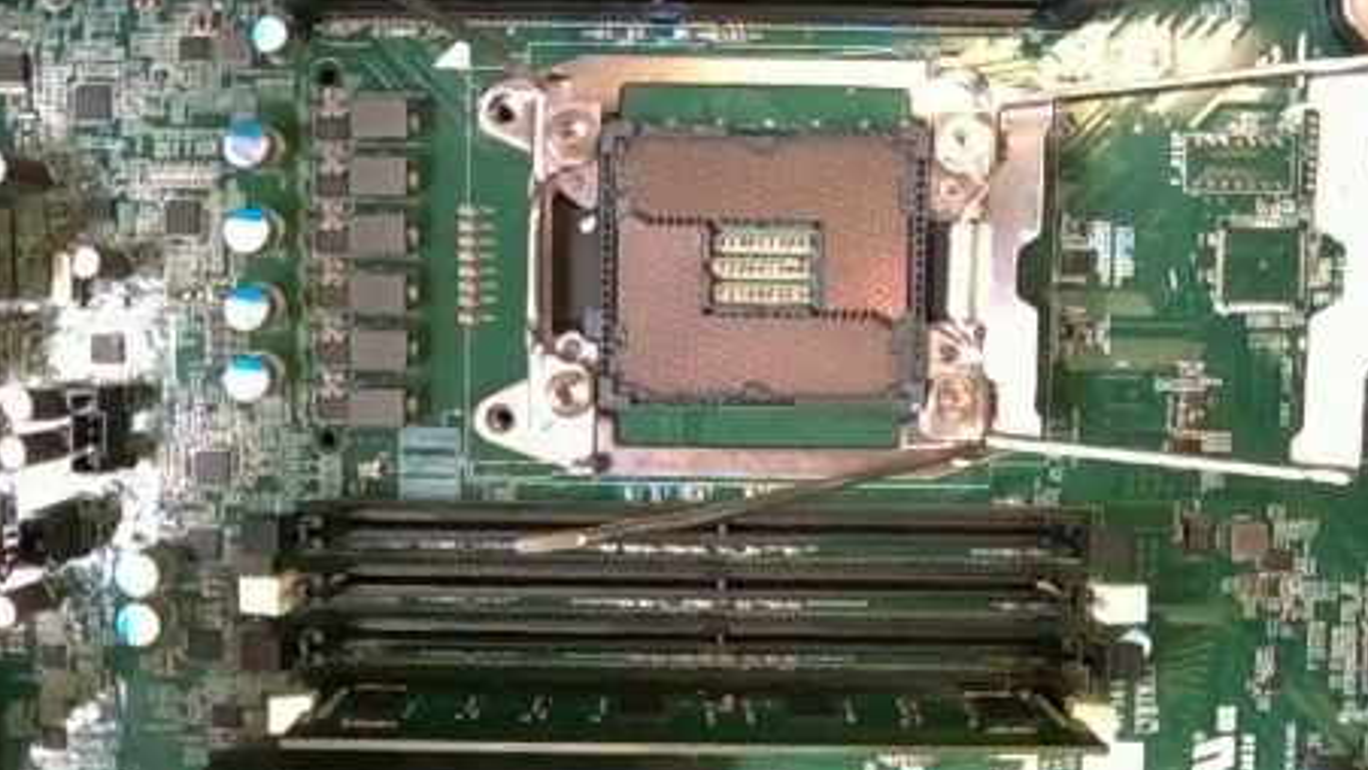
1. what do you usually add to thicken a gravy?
Flour or cornstarch
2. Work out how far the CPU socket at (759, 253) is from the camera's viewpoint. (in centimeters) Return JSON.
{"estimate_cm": 21.8}
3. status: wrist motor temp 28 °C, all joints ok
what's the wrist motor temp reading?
The wrist motor temperature is 28 °C.
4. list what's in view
A green circuit board with an open CPU socket in a metal bracket, metal levers, memory slots, a memory module, capacitors and small chips.
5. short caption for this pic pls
Motherboard with an empty CPU socket
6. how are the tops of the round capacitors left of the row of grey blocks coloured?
Part blue, part white or silver
